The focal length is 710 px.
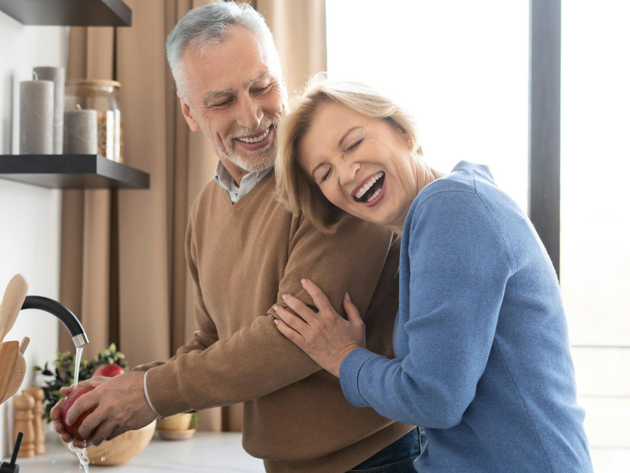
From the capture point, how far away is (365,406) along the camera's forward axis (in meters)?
1.16

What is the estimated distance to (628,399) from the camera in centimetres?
262

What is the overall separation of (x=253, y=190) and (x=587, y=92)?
152 centimetres

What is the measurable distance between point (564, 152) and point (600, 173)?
0.14 meters

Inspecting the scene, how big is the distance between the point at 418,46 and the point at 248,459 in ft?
4.70

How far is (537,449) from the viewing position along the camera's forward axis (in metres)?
0.97

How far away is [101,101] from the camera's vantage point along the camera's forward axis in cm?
198

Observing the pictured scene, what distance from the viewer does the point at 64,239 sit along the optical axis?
221 cm

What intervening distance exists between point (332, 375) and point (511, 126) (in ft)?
4.78

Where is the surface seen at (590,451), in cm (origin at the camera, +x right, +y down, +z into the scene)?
(99, 77, 264)

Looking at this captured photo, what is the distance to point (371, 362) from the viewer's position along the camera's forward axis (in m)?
1.12

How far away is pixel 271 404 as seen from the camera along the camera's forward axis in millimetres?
1324

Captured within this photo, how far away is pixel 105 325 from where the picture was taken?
2.22 meters

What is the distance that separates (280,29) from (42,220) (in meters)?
0.95

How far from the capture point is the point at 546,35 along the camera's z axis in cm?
239

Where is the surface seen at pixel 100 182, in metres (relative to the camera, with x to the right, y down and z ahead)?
(-0.59, -0.15, 1.93)

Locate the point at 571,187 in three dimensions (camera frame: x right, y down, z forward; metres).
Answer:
(0.88, -0.17, 2.50)

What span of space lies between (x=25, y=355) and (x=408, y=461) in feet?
3.51

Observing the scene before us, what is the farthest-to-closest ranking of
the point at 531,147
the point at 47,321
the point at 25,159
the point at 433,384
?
the point at 531,147, the point at 47,321, the point at 25,159, the point at 433,384

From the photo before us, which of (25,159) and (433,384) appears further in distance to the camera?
(25,159)

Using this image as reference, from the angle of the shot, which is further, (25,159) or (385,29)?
(385,29)

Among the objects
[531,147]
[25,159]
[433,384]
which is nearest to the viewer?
[433,384]

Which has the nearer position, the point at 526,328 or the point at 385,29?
the point at 526,328
